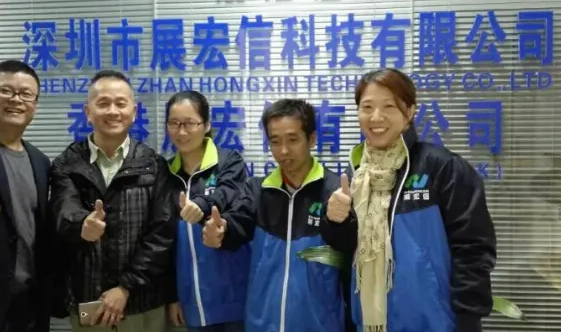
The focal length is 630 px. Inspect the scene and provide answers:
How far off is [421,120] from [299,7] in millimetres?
631

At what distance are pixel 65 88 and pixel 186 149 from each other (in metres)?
0.55

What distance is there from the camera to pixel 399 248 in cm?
225

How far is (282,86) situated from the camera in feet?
7.94

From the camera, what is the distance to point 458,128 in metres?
2.43

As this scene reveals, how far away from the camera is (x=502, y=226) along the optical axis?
2.47 m

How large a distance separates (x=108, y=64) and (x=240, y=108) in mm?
544

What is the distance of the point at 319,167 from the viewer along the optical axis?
2.35 metres

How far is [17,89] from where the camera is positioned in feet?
7.82

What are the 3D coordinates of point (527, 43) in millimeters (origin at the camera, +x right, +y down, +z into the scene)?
(918, -457, 2396)

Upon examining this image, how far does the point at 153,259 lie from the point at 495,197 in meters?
1.32

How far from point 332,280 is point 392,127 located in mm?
592

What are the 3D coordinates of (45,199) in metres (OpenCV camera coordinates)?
(-0.90, 0.13, 2.40)

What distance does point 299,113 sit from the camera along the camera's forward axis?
2374mm

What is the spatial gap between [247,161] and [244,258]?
37 cm

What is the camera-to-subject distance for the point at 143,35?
2.42 meters

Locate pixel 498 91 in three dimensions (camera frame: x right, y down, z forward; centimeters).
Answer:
(82, -28, 242)

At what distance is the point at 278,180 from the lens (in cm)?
235
